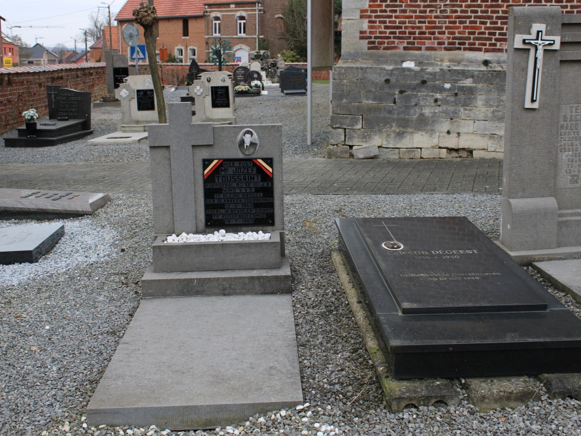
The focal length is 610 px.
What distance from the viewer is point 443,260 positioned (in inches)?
169

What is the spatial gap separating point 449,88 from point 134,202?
5558mm

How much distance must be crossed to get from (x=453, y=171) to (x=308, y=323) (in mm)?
5909

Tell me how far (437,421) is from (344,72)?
317 inches

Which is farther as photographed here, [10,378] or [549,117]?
[549,117]

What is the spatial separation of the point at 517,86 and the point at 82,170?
768 centimetres

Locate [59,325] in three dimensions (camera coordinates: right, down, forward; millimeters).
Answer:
(-1601, 747, 4272)

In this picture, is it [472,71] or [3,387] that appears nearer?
[3,387]

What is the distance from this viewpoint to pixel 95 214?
7175mm

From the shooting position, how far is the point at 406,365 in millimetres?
3176

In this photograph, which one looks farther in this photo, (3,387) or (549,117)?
(549,117)

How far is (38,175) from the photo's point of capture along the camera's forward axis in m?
10.1

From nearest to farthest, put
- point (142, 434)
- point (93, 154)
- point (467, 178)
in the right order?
point (142, 434) → point (467, 178) → point (93, 154)

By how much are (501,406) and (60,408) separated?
2.29 m

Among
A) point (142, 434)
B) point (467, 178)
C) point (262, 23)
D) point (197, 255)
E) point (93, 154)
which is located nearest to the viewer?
point (142, 434)

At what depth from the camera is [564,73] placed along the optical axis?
5.04m

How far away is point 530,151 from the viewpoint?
5.04 metres

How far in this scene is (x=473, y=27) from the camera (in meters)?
9.96

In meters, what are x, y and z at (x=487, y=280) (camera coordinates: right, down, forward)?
(1.27, 0.40, 3.92)

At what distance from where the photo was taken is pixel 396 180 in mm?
8834

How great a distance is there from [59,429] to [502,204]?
394 centimetres

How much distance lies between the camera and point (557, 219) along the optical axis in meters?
5.14

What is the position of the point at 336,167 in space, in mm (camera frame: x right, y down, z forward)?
(766, -841, 10071)
